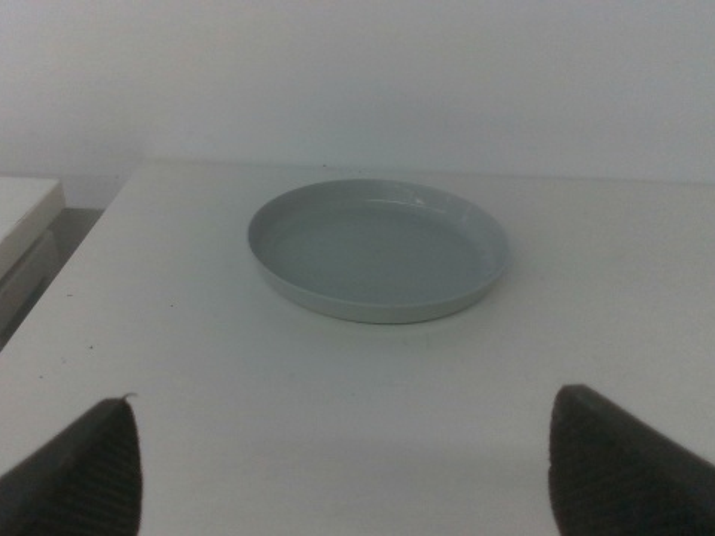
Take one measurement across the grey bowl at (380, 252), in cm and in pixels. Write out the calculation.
True size ≈ 17.6 cm
Edge pixels: (252, 250), (507, 250)
Size in pixels = 507 − 252 = 255 px
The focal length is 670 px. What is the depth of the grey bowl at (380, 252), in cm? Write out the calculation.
Distance = focal length × true size / size in pixels = 670 × 17.6 / 255 = 46.2 cm
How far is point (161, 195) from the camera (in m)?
0.56
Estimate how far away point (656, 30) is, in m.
0.55
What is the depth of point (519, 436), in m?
0.34
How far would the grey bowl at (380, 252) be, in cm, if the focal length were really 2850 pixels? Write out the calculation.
Distance = focal length × true size / size in pixels = 2850 × 17.6 / 255 = 196.7 cm
